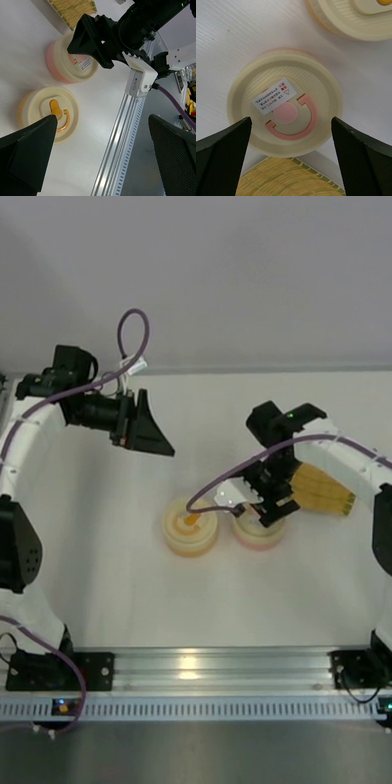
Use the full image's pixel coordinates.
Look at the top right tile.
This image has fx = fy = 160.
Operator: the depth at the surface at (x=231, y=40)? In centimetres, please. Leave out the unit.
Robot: 18.6
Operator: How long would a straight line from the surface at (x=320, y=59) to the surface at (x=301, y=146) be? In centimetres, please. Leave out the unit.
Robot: 10.8
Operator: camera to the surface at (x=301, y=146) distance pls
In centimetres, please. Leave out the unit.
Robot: 17.8
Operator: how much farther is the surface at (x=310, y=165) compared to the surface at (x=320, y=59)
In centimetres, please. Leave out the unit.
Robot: 7.4
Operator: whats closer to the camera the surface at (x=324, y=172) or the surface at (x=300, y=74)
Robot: surface at (x=300, y=74)
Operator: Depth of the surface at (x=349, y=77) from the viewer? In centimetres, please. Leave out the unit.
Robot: 21.5
